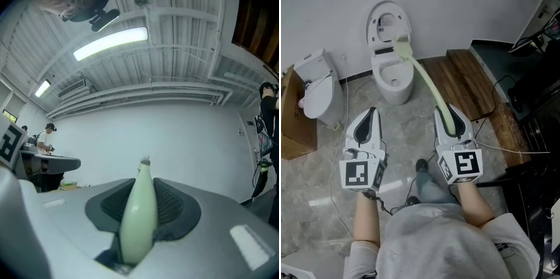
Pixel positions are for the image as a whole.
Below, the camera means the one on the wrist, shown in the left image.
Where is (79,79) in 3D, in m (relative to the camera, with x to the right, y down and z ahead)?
(-1.509, -1.464, 1.497)

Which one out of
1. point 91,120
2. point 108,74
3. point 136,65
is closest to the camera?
point 136,65

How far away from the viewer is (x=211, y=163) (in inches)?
41.58

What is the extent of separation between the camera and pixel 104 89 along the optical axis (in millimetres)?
1835

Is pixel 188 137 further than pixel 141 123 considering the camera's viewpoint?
No

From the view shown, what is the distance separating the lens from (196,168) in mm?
1096

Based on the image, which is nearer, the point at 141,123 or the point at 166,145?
the point at 166,145

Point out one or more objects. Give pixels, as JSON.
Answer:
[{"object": "handle", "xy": [139, 218]}]

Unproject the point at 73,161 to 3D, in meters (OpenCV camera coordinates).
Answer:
(-0.125, 0.041, 0.130)

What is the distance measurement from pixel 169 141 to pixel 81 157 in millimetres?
1913

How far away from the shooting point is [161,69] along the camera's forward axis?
49.52 inches

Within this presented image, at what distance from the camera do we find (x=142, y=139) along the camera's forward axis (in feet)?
4.929

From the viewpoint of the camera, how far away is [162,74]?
1.350 metres

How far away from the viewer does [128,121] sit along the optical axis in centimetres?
174.1

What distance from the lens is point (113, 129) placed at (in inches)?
68.44

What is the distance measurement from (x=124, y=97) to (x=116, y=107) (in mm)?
381

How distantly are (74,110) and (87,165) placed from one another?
6.436 feet

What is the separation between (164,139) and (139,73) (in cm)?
143.7
